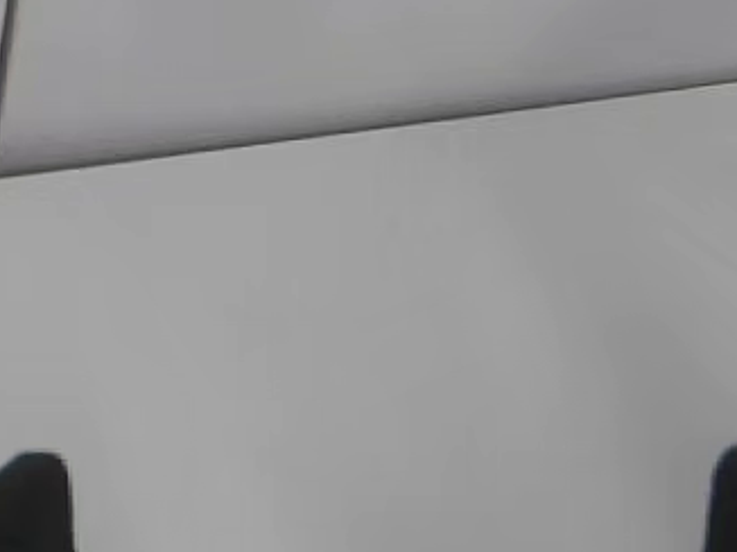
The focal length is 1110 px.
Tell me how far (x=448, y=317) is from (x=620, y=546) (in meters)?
0.09

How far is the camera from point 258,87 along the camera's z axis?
371 millimetres

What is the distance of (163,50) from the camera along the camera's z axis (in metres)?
0.34

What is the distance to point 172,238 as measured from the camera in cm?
35.8

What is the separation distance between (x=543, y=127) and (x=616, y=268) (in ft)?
0.22

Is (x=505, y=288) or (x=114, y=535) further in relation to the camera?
(x=505, y=288)

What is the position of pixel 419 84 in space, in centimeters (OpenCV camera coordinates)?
(1.9, -7.2, 41.2)

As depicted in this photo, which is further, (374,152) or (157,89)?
(374,152)

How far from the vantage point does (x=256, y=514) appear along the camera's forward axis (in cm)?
31.8

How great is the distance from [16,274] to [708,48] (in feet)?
1.02

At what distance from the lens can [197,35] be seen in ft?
1.10

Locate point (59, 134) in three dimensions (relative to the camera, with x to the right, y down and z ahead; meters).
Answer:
(-0.098, -0.045, 0.351)

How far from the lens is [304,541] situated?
31.9 centimetres

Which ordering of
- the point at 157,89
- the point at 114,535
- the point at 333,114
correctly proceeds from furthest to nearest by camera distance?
the point at 333,114, the point at 157,89, the point at 114,535

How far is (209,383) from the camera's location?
1.099ft

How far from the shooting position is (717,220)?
45.5cm

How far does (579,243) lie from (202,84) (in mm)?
156

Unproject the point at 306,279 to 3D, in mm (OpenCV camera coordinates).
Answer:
(-21, 1, 368)

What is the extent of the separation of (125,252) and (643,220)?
0.21 meters

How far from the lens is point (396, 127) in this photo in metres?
0.42

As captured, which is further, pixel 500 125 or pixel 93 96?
pixel 500 125

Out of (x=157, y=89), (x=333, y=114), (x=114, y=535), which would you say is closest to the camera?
(x=114, y=535)

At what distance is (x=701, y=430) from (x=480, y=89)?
151 millimetres
